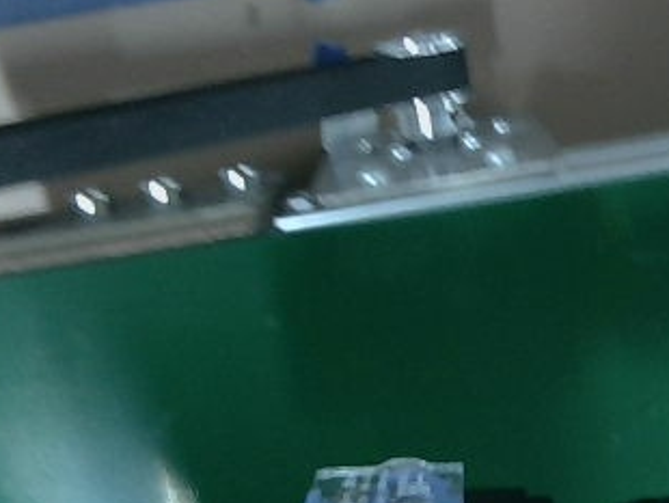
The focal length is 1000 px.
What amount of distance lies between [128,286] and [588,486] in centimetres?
9.8

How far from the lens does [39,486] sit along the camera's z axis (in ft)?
0.673

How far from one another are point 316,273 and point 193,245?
2.3 centimetres

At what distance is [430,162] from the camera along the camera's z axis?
20.4cm

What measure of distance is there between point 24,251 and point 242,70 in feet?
0.269

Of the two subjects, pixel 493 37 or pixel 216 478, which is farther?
pixel 493 37

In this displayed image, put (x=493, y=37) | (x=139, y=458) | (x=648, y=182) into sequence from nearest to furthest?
1. (x=648, y=182)
2. (x=139, y=458)
3. (x=493, y=37)

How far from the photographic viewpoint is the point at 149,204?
0.194 m

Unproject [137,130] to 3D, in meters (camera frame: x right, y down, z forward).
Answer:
(-0.037, -0.023, 0.196)

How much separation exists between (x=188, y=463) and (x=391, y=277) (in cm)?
5.5

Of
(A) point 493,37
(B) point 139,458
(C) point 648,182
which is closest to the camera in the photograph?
(C) point 648,182

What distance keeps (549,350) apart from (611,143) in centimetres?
8.1

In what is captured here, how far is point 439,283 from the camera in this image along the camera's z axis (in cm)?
18.8

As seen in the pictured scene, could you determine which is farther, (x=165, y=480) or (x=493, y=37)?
(x=493, y=37)

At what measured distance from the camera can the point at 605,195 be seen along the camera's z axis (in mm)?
182

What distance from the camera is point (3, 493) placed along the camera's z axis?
0.677ft

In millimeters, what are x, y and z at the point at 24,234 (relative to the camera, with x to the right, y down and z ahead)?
(-56, -3, 193)

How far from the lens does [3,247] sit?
192mm

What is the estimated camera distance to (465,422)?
0.196 meters

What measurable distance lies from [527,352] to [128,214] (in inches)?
3.14

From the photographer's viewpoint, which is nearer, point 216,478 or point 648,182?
point 648,182

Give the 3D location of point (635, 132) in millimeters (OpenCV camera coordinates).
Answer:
(77, -31, 250)

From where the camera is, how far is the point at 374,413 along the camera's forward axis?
197 millimetres
